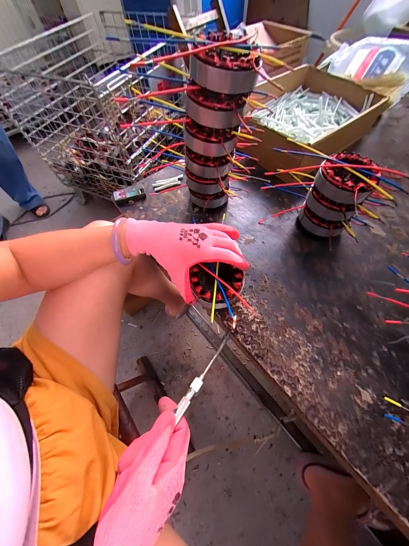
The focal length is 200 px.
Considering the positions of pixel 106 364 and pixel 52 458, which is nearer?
pixel 52 458

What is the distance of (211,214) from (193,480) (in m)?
0.810

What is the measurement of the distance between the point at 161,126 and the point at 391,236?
100.2 cm

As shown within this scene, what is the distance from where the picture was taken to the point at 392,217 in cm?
41.0

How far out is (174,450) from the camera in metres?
0.207

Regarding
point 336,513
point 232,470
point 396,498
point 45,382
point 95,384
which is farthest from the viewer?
point 232,470

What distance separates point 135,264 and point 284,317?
0.294m

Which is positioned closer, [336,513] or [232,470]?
[336,513]

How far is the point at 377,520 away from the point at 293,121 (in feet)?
3.045

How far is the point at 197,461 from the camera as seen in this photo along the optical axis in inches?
25.77

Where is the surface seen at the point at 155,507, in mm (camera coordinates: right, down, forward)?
(-42, 202, 172)

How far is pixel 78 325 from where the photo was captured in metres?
0.336

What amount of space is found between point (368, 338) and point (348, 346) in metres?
0.036

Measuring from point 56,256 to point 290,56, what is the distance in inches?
64.58

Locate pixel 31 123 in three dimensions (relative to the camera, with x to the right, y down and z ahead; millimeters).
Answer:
(-804, -696, 925)

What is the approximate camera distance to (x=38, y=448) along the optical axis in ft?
0.816

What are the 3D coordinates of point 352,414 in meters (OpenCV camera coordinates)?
(0.190, 0.182, 0.255)

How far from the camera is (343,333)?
305mm

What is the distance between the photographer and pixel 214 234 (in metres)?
0.302

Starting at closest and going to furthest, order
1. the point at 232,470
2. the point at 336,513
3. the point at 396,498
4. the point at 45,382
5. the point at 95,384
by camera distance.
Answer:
the point at 396,498, the point at 45,382, the point at 95,384, the point at 336,513, the point at 232,470

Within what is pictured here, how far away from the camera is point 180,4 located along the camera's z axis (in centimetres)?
95.9

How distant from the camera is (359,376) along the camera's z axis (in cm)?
27.6

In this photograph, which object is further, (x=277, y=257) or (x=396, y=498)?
(x=277, y=257)
